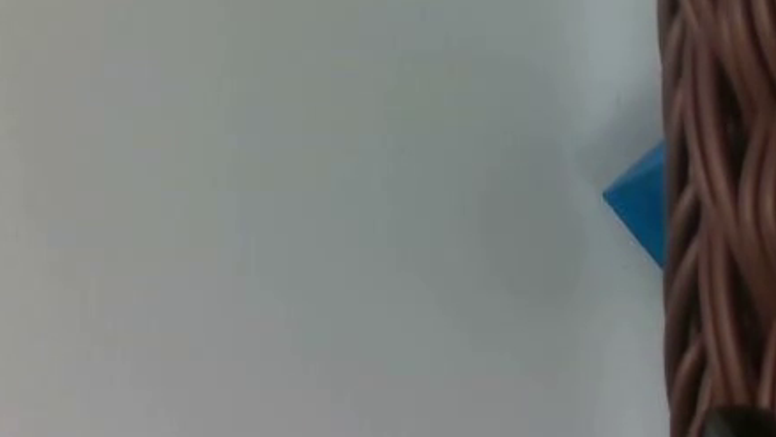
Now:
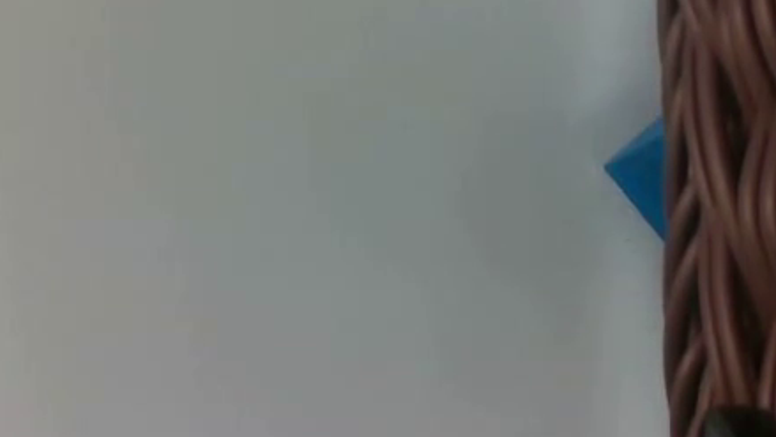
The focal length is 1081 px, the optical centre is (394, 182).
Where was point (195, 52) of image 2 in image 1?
[198, 72]
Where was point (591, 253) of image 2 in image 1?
[590, 276]
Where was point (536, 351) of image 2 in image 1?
[535, 373]
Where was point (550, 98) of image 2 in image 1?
[550, 121]
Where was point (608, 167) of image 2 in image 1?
[606, 194]
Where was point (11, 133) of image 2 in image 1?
[15, 152]
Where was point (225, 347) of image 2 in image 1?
[225, 367]
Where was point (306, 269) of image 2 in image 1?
[306, 290]
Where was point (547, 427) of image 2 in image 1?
out of view
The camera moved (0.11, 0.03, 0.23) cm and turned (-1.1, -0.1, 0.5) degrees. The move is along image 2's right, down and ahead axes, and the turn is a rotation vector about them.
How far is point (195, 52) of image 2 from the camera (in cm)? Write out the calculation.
Match in image 1: (198, 72)
Lens distortion: small
Without the rotation = (198, 72) rotated by (1.1, 0.1, -0.5) degrees = (198, 53)
Disparity in x = 198 - 195 = 3 px, too small to triangulate
Estimated depth ~ 38.5 cm
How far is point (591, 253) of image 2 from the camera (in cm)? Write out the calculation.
Match in image 1: (590, 276)
Lens distortion: small
Without the rotation = (590, 276) rotated by (1.1, 0.1, -0.5) degrees = (592, 253)
Disparity in x = 592 - 591 = 1 px, too small to triangulate
Estimated depth ~ 41.2 cm
